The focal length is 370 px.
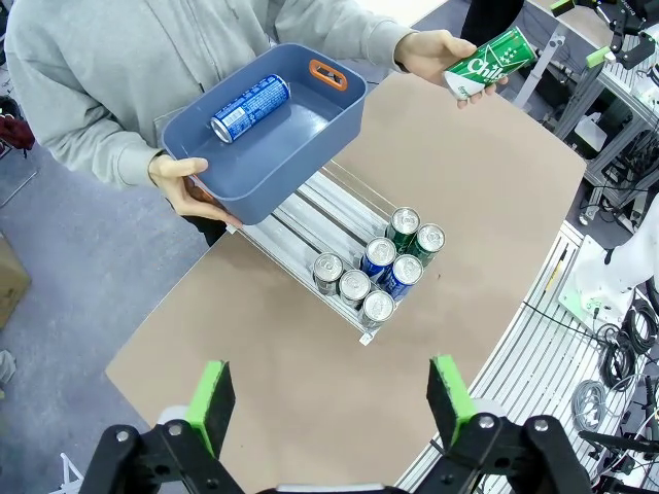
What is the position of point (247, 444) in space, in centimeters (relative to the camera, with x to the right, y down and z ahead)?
(-16.0, 37.4, 63.3)

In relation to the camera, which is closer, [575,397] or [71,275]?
[575,397]

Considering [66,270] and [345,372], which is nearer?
[345,372]

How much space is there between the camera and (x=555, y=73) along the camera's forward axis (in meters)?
2.162

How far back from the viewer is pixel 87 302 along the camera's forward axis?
159.0 centimetres

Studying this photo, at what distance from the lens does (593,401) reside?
0.761 metres

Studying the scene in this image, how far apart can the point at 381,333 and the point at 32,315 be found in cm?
194.1

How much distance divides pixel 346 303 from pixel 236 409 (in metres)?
0.299

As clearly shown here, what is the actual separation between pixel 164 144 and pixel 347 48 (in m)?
0.338

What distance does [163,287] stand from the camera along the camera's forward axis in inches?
64.50

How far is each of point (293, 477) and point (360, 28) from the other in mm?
809

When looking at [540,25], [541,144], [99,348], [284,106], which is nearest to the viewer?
[284,106]

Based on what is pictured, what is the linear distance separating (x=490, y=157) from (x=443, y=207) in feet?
0.677

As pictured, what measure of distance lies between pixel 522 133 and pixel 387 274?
0.602 metres

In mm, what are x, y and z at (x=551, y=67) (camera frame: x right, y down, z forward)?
(1646, -1361, 2180)

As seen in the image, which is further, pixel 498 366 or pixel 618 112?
pixel 618 112

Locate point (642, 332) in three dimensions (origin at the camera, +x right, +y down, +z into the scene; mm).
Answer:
(950, 254, 821)

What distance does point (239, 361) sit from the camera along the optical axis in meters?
0.687

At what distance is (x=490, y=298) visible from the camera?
0.734 metres

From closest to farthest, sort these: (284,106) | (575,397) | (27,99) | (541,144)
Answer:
1. (27,99)
2. (284,106)
3. (575,397)
4. (541,144)

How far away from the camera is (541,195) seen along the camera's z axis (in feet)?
2.692

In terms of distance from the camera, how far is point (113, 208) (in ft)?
5.788

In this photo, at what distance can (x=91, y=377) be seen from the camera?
1.466 m
